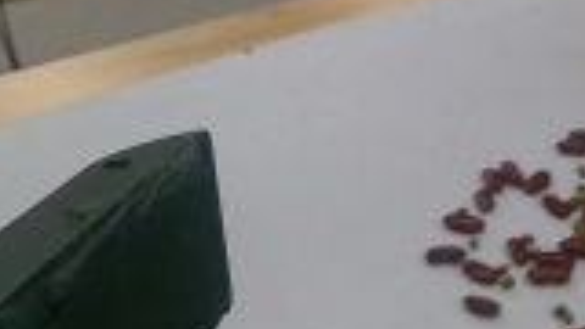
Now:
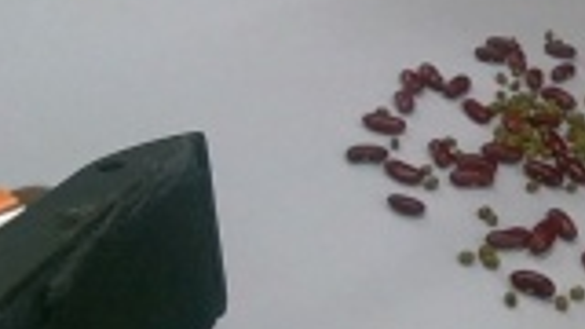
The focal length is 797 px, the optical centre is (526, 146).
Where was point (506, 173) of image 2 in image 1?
[583, 269]
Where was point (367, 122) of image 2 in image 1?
[447, 223]
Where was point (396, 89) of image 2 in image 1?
[477, 188]
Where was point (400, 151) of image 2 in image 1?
[478, 251]
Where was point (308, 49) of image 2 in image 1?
[396, 152]
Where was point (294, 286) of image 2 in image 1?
out of view
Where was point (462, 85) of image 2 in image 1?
[542, 181]
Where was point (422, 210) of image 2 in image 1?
[497, 310]
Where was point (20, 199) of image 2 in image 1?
hidden
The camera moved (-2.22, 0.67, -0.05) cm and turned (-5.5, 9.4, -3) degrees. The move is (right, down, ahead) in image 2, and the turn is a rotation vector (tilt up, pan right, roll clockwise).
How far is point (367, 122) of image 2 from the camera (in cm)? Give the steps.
Match in image 1: (447, 223)
Lens distortion: small
Corrected for the turn = (447, 223) rotated by (5.5, -9.4, 3) degrees = (310, 139)
Shift in x = 310 - 367 = -57 px
Pixels from centre = 310 - 526 = -216 px
Depth = (focal length * move right - pixels from centre * move ahead) / shift = (797 * (-2.22) - (-216) * (-0.05)) / (-57) = (-1769.34 - 10.8) / (-57) = -1780.14 / (-57) = 31.2 cm
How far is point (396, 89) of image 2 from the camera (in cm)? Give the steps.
Match in image 1: (477, 188)
Lens distortion: small
Corrected for the turn = (477, 188) rotated by (5.5, -9.4, 3) degrees = (343, 105)
Shift in x = 343 - 396 = -53 px
Pixels from centre = 343 - 526 = -183 px
Depth = (focal length * move right - pixels from centre * move ahead) / shift = (797 * (-2.22) - (-183) * (-0.05)) / (-53) = (-1769.34 - 9.15) / (-53) = -1778.49 / (-53) = 33.6 cm
